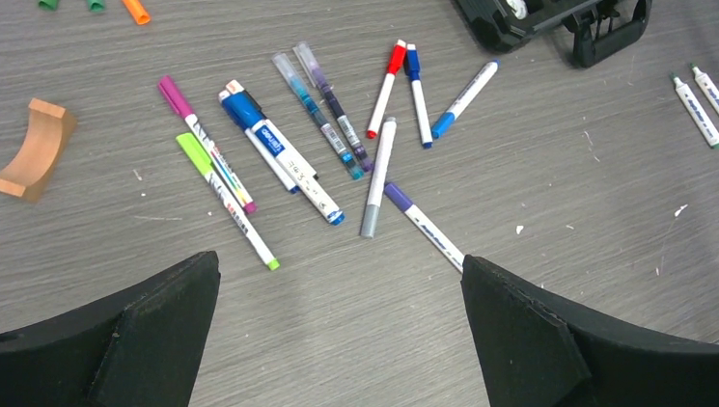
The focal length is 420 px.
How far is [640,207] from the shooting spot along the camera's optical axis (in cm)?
49.4

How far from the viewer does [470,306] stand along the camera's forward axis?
140mm

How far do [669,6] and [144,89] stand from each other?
673 mm

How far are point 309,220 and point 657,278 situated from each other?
0.405 meters

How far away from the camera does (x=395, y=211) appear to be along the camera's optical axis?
1.321 ft

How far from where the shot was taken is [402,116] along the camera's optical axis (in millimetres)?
428

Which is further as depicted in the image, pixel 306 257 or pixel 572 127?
pixel 572 127

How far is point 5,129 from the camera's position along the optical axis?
32.1cm

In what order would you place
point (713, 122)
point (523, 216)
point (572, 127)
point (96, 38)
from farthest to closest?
point (713, 122) → point (572, 127) → point (523, 216) → point (96, 38)

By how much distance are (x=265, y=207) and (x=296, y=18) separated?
19.6 cm

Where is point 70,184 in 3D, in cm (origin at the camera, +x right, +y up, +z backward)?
(-23.3, 1.5, -32.6)

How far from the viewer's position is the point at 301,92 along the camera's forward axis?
1.286ft

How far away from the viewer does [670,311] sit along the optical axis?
475 millimetres

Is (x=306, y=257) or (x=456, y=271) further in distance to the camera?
(x=456, y=271)

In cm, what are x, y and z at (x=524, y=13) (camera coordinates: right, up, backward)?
(17.8, 20.5, -45.9)

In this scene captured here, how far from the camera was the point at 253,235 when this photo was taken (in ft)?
1.148

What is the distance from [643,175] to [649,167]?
0.016 m

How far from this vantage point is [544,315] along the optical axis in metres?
0.089

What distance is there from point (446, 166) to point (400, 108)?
2.97 inches

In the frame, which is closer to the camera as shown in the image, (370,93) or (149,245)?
(149,245)

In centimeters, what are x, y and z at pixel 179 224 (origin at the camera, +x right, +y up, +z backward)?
(-15.2, -1.7, -34.4)

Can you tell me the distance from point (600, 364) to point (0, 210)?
397mm

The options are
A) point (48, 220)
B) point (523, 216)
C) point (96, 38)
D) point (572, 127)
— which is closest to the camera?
point (48, 220)
